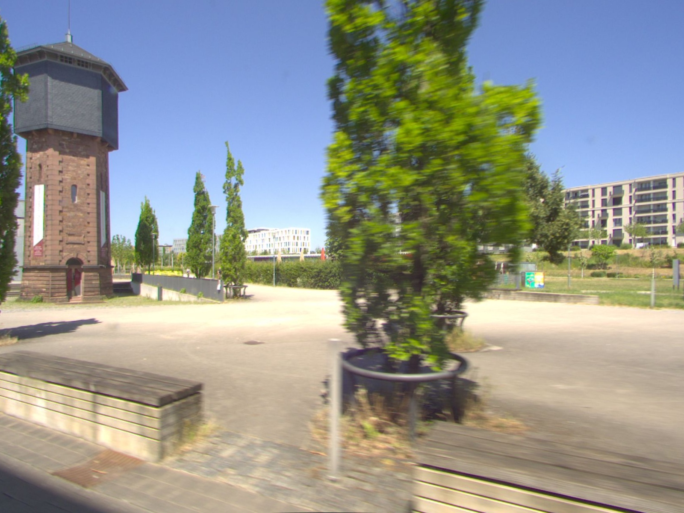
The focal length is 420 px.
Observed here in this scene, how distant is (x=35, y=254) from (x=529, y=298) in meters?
33.2

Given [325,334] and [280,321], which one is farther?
[280,321]

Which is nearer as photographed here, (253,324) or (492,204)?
(492,204)

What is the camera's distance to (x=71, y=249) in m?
30.5

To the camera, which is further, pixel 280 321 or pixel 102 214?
pixel 102 214

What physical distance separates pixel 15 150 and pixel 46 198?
26164 millimetres

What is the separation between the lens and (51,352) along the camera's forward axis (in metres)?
7.25

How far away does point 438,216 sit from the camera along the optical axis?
4.29 m

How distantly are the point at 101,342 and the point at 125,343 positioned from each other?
0.56m

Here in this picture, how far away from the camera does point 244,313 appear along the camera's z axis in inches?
575

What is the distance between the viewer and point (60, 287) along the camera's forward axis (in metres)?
29.9

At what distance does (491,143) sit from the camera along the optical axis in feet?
9.46

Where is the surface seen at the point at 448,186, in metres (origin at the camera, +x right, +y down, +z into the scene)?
(0.78, -0.50, 3.14)

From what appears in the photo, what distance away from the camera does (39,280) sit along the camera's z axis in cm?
2990

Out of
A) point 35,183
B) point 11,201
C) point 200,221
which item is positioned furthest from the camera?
point 35,183

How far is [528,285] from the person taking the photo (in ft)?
106

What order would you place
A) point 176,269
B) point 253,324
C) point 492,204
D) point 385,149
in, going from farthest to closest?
1. point 176,269
2. point 253,324
3. point 385,149
4. point 492,204

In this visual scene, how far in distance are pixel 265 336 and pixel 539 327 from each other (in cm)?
699

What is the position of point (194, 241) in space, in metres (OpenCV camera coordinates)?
(-8.84, -0.84, 24.81)

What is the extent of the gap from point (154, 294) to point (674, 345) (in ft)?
102

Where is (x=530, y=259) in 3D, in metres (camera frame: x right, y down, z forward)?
(1.62, 0.03, 3.68)

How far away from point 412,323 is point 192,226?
2384 cm

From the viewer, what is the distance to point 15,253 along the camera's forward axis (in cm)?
851
